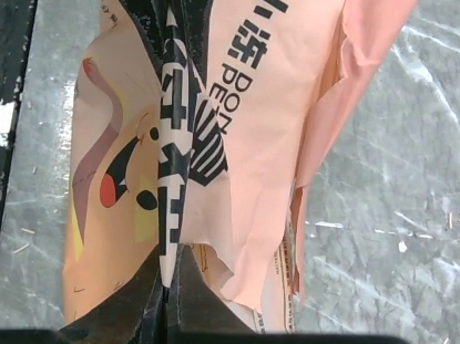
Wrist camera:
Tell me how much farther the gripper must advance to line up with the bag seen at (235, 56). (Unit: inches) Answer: 2.4
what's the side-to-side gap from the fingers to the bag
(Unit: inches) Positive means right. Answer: 0.9
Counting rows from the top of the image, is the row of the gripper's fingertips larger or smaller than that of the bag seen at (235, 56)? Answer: larger
